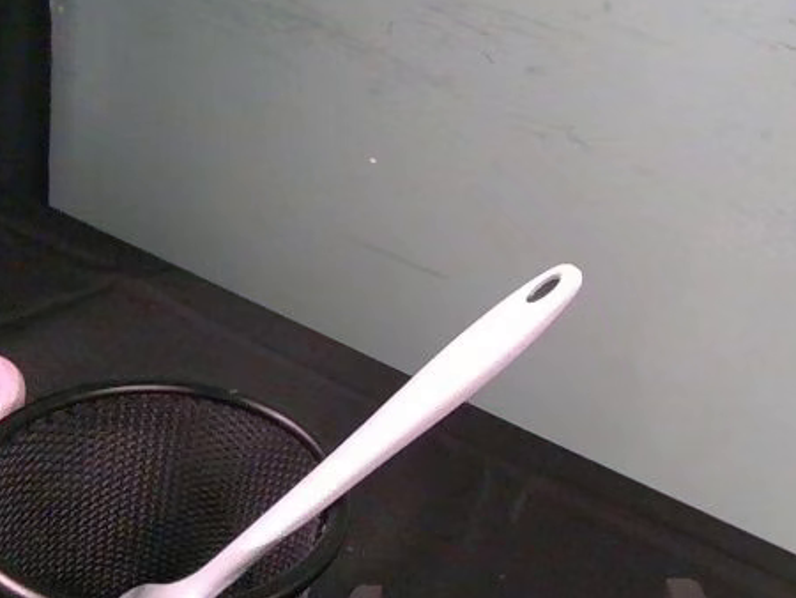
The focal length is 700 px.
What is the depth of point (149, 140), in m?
0.812
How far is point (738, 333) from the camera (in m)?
0.693
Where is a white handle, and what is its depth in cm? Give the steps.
Pixel: (499, 337)
Opposite edges: (373, 416), (400, 449)
Apparent size = √((400 - 373)² + (449 - 416)²) = 43 px
Real size ≈ 1.2 cm
Depth = focal length · real size / apparent size = 700 · 1.2 / 43 = 19.5 cm
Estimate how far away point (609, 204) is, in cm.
68.3
